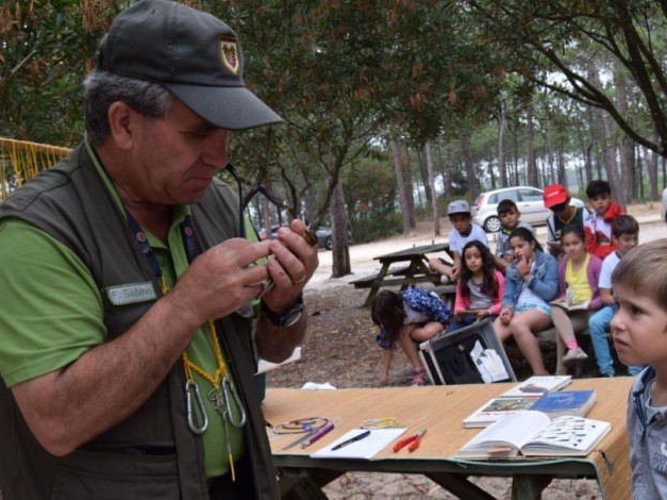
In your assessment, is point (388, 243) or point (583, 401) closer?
point (583, 401)

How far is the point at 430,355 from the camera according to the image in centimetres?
527

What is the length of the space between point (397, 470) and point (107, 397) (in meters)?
1.57

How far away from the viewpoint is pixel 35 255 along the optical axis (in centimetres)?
127

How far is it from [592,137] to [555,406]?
50.5 m

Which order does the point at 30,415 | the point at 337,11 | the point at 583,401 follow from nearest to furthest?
1. the point at 30,415
2. the point at 583,401
3. the point at 337,11

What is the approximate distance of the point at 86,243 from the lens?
1.35 meters

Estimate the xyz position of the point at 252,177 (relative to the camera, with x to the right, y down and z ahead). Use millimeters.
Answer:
(-1103, -996, 10382)

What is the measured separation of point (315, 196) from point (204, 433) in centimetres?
3741

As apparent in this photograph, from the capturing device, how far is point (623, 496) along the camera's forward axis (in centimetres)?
237

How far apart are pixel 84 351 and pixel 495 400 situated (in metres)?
2.14

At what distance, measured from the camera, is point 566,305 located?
585cm

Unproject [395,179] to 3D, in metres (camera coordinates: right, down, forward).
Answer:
(2.90, -3.32, 35.53)

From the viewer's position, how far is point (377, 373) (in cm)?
742

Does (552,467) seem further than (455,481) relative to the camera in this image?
No

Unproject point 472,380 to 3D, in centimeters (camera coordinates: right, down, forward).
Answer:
(100, 93, 541)

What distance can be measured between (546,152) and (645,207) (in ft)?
132

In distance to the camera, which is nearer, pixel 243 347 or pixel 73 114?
pixel 243 347

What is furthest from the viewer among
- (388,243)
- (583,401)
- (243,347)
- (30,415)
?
(388,243)

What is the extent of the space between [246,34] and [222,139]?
7442 mm

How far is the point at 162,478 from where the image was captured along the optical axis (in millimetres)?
1344

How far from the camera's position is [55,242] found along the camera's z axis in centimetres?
129

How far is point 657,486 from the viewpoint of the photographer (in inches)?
72.5
